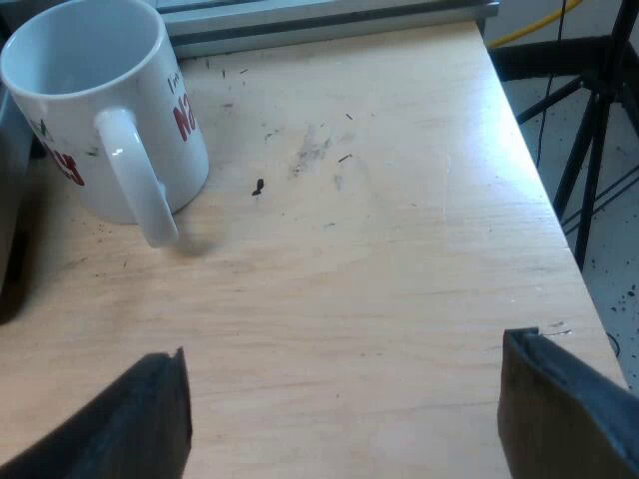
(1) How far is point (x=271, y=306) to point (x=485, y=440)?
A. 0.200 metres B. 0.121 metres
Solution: B
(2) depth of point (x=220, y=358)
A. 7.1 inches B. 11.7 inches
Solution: B
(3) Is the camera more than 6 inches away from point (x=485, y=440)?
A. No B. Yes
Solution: B
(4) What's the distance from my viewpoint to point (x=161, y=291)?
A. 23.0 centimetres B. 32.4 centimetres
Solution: B
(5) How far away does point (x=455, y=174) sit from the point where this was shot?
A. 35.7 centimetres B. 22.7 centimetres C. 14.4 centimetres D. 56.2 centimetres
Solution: A
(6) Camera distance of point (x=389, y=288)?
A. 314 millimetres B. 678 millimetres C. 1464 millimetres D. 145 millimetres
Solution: A
